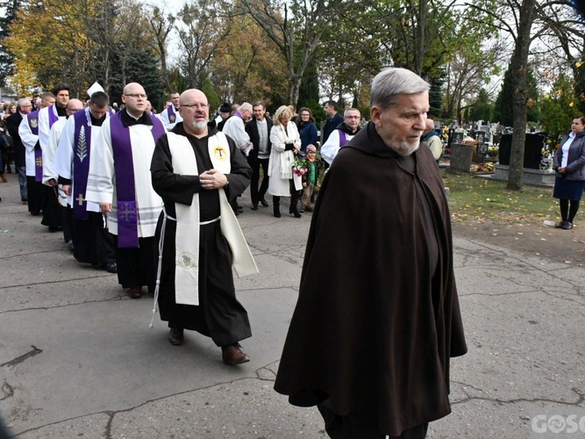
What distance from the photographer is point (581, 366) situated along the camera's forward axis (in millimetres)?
4258

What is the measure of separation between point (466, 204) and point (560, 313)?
6.93m

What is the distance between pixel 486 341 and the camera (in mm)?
4670

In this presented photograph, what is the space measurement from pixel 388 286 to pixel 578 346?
3115mm

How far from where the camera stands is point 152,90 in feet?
143

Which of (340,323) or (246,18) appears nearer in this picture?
(340,323)

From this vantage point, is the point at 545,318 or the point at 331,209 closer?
the point at 331,209

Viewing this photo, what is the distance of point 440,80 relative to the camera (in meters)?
36.4

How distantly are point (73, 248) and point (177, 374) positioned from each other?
13.3 feet

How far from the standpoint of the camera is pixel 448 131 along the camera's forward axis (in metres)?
26.5

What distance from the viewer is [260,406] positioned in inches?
139

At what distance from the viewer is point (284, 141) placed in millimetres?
10213

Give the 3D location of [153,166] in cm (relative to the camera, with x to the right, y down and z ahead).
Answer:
(-103, -40, 408)

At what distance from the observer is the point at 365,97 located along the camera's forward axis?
45.0 metres

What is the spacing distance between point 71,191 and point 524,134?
12124 mm

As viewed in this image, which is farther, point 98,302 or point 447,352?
point 98,302

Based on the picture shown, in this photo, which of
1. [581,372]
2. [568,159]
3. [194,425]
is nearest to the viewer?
[194,425]

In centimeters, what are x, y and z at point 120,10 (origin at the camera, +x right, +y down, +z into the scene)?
(-902, -1098, 2871)

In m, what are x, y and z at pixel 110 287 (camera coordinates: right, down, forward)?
(-1.96, 0.74, 5.92)

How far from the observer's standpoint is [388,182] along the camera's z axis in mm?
2447

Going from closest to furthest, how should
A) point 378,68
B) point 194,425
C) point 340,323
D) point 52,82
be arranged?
point 340,323 → point 194,425 → point 378,68 → point 52,82

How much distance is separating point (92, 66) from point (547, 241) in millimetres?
24196

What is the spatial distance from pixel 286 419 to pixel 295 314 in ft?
3.75
